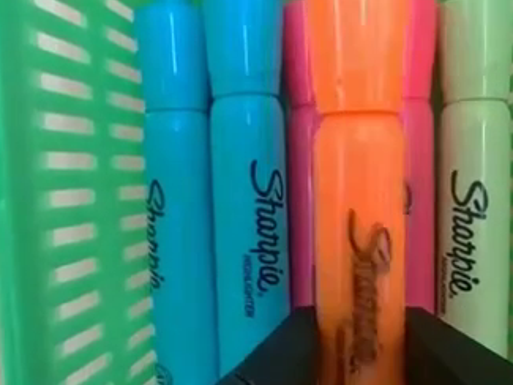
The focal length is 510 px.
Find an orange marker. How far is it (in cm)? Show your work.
Position in the image: (359, 139)
Endpoints: (314, 233), (404, 233)
Apparent span = 404 - 314 = 90 px
Physical span ≈ 1.5 cm
Distance from the camera = focal length * physical span / apparent span = 510 * 1.5 / 90 = 8.5 cm
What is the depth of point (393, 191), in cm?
8.5
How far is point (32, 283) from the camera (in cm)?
9.0
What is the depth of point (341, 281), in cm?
8.8
